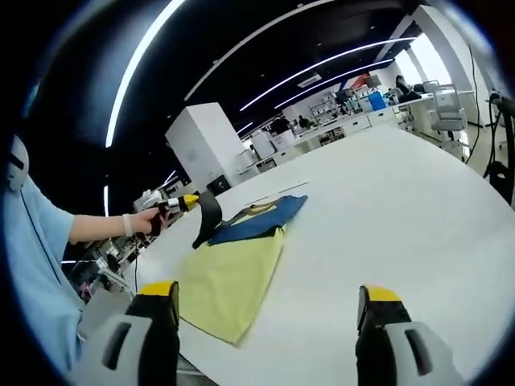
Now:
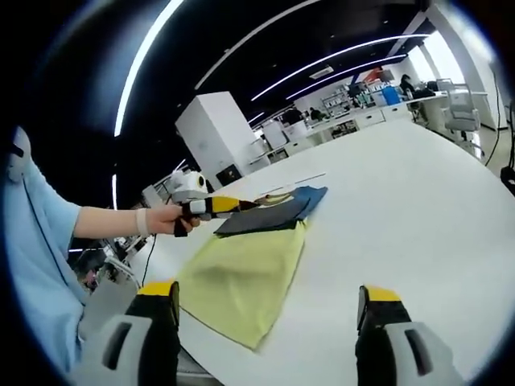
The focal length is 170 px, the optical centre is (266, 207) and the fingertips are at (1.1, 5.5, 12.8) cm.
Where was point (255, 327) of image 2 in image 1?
[236, 325]
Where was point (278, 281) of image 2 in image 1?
[257, 284]
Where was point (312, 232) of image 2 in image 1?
[291, 238]
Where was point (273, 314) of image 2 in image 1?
[252, 313]
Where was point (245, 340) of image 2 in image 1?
[227, 336]
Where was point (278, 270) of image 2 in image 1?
[257, 274]
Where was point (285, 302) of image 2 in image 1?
[263, 302]
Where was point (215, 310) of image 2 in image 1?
[200, 311]
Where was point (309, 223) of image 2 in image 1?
[288, 230]
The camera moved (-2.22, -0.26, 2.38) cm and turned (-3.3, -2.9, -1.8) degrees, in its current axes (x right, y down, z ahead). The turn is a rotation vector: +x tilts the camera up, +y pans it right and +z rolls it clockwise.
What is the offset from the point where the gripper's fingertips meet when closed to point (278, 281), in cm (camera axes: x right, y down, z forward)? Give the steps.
Match in image 1: (257, 284)
Lens distortion: too large to triangulate
Depth by eye ≈ 22.8 cm
Right of the camera ≈ 1.8 cm
Down from the camera ≈ 10.8 cm
From the fingertips = (right, down, depth) − fingertips = (1.8, 10.8, 22.8) − (1.1, 5.5, 12.8) = (0.7, 5.3, 10.0) cm
Between the fingers? no
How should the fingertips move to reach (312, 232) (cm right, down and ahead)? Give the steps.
Match in image 1: (291, 238)
Lens distortion: too large to triangulate
Depth by eye ≈ 29.6 cm
Right of the camera ≈ 8.3 cm
Down from the camera ≈ 4.5 cm
From the fingertips = (right, down, depth) − fingertips = (8.3, 4.5, 29.6) − (1.1, 5.5, 12.8) = (7.2, -1.0, 16.8) cm
Between the fingers? no
